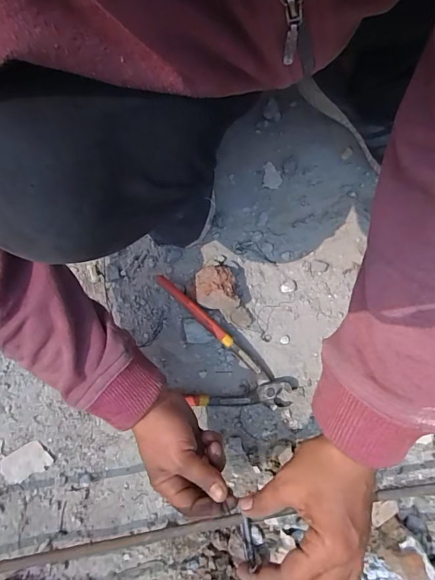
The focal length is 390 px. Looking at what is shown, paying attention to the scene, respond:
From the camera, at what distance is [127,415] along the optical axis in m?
0.345

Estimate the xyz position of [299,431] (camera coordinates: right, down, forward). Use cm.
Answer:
(10.1, 17.3, 47.4)

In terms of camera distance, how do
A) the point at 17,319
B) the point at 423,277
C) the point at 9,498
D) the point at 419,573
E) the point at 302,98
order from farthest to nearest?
the point at 302,98 → the point at 9,498 → the point at 419,573 → the point at 17,319 → the point at 423,277

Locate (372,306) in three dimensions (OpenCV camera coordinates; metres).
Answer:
(0.104, 0.011, 0.259)

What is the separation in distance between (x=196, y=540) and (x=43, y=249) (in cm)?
36.2

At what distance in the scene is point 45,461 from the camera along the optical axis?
0.449 meters

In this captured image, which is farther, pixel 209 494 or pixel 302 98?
pixel 302 98

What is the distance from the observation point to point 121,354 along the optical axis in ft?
1.112

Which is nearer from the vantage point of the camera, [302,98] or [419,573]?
[419,573]

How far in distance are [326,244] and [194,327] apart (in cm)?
22.0

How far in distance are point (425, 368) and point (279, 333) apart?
26.3 cm

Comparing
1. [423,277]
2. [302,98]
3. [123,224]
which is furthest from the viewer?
[302,98]

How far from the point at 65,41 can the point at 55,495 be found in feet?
1.511

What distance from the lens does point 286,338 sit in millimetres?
501

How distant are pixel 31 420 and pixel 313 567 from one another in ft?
1.141

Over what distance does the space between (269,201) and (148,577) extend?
487 mm

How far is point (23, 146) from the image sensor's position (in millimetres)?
168

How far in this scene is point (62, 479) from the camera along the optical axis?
446 millimetres

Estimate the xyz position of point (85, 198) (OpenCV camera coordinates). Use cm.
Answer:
(-6.3, -4.4, 18.5)

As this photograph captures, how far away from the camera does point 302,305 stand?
516mm

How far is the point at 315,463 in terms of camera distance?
0.276 metres

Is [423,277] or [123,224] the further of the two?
[423,277]

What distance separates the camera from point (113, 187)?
0.630ft
